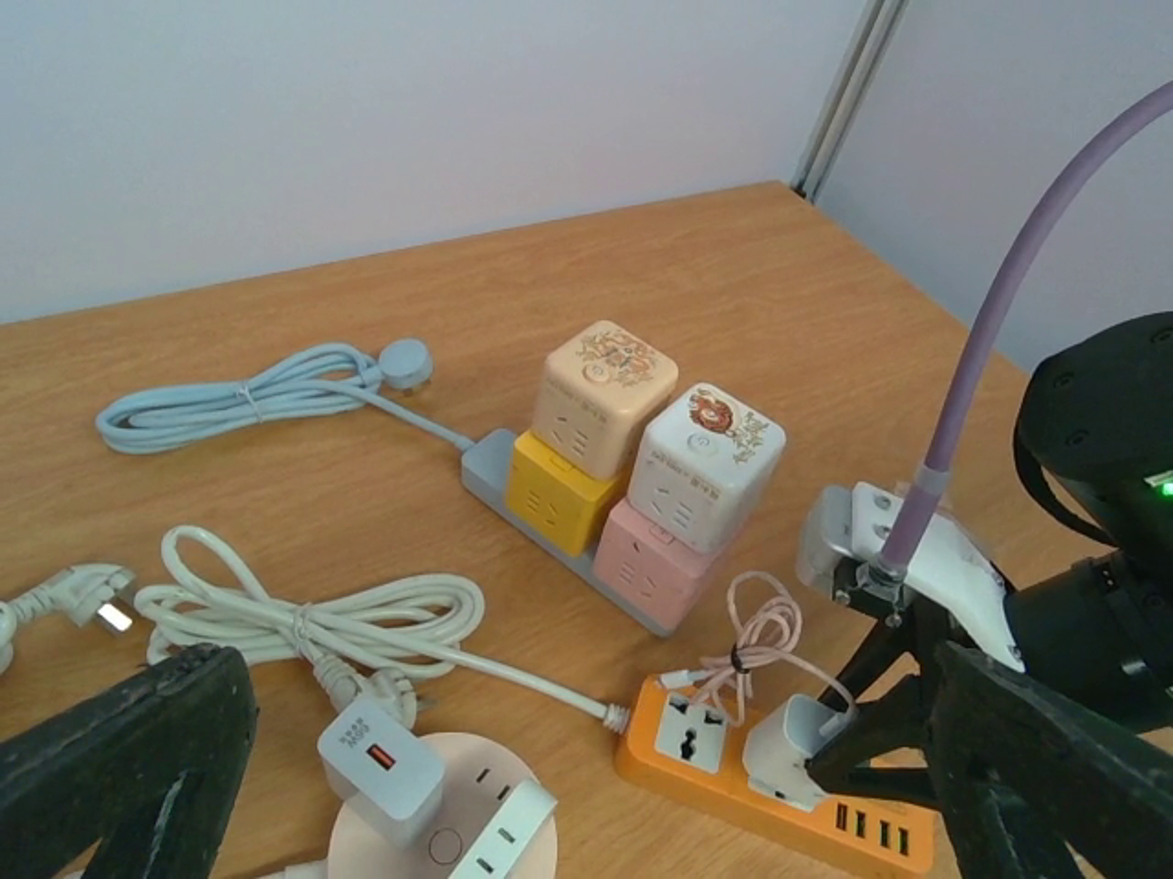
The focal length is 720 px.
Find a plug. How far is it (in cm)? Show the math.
Pixel: (380, 770)
Endpoints: (351, 804), (413, 736)
Size in pixels = √((413 − 351)² + (804 − 736)²) = 92 px
Physical size ≈ 3.8 cm
Distance = focal length × physical size / size in pixels = 720 × 3.8 / 92 = 29.7 cm
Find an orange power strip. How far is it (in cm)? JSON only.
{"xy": [869, 837], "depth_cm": 34.6}
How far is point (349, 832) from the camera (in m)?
0.313
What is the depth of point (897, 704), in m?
0.269
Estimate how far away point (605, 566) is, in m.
0.410
